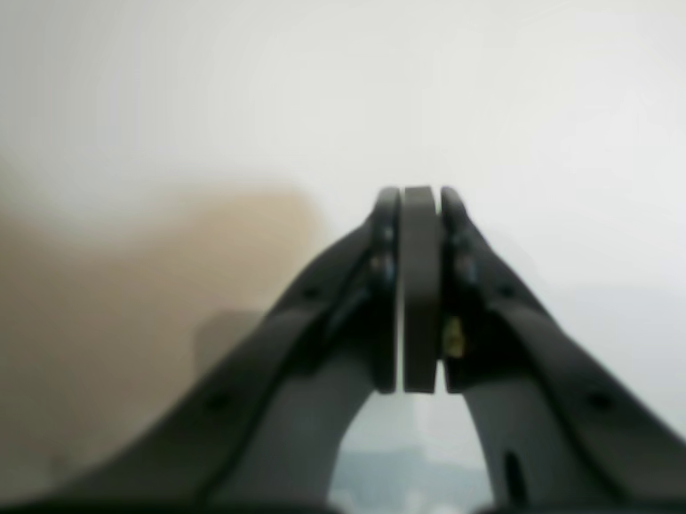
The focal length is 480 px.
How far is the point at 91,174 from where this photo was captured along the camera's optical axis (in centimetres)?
17.5

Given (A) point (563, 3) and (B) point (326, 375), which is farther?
(A) point (563, 3)

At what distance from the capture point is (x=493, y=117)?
145mm

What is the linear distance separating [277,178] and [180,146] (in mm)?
34

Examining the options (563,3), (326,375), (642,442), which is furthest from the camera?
(563,3)

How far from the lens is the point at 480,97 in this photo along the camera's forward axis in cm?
14.5

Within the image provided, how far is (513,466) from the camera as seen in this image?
0.254ft

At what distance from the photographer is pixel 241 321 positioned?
0.17 m

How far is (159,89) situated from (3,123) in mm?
58

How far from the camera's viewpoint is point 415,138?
5.94 inches

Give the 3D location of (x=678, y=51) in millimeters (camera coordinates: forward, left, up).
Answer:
(129, -100, 62)

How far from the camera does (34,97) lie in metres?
0.18

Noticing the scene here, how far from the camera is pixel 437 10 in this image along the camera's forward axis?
0.14m

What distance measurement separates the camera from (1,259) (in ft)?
0.62

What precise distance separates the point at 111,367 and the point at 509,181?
0.15 metres

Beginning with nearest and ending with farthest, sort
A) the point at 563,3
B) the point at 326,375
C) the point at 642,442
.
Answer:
the point at 642,442 < the point at 326,375 < the point at 563,3

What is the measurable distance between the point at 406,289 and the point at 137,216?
11.3 centimetres

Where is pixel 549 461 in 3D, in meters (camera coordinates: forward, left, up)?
(0.062, -0.028, -0.027)

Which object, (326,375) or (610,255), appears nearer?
(326,375)

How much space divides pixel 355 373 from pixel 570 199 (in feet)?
0.30

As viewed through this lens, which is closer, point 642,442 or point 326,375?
point 642,442

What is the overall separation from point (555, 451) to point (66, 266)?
17.5 cm

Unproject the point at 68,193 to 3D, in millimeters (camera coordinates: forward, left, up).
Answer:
(178, 92, 22)
